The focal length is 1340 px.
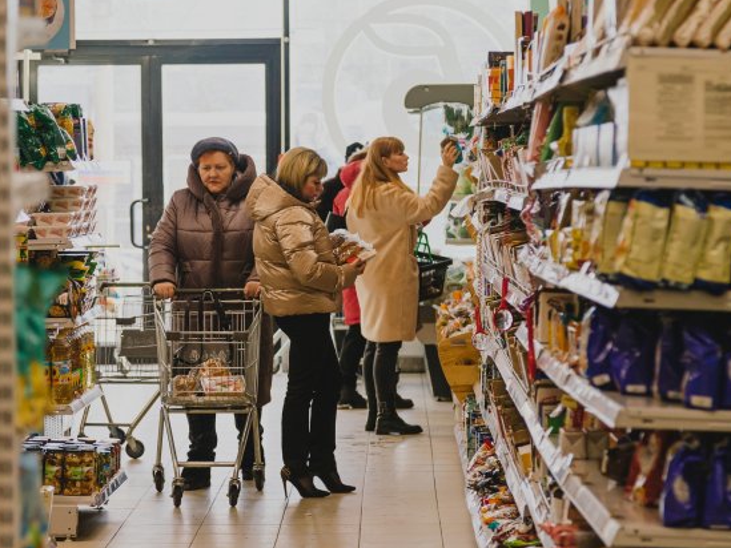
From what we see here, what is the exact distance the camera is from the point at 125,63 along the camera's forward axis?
12.7 m

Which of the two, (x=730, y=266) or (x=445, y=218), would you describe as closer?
(x=730, y=266)

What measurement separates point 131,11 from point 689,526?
1029 centimetres

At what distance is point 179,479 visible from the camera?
6.39m

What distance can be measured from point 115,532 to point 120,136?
732 centimetres

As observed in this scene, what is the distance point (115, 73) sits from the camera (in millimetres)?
12739

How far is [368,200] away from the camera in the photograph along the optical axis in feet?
26.8

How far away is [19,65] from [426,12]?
12.8ft

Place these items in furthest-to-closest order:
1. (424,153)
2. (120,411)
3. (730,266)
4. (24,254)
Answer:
(424,153) > (120,411) > (24,254) > (730,266)

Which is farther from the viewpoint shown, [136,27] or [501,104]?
[136,27]

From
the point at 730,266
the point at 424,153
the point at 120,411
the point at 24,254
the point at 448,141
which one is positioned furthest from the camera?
the point at 424,153

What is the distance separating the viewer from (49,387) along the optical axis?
231 inches

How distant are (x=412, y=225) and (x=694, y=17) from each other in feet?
17.1

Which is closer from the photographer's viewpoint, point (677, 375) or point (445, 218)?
point (677, 375)

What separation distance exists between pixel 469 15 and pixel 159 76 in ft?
9.76

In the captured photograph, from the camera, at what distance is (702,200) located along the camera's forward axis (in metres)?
3.17

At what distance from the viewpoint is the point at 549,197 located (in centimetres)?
471

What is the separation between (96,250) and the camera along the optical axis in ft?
21.0

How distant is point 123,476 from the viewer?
644 cm

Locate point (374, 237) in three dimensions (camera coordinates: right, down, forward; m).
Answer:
(0.06, -0.23, 8.32)

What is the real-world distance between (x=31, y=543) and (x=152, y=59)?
10527 millimetres

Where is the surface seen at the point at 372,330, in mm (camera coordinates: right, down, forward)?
(41, 351, 8355)

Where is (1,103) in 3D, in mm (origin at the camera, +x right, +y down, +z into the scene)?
(-645, -304, 2361)
